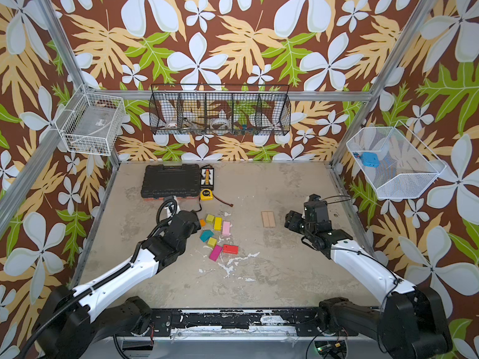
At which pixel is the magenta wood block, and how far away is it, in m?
(214, 254), 0.904 m
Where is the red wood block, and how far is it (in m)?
(231, 249), 0.920 m
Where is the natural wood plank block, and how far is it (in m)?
(268, 220), 0.990 m
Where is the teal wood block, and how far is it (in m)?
(205, 234), 0.968 m
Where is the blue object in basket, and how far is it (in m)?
(371, 159), 0.874 m
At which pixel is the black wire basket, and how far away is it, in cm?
(180, 109), 98.2 cm
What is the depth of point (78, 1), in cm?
72.2
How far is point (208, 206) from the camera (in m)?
1.052
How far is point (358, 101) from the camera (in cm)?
98.9
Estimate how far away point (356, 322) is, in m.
0.552
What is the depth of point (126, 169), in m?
1.215
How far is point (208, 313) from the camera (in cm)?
78.6
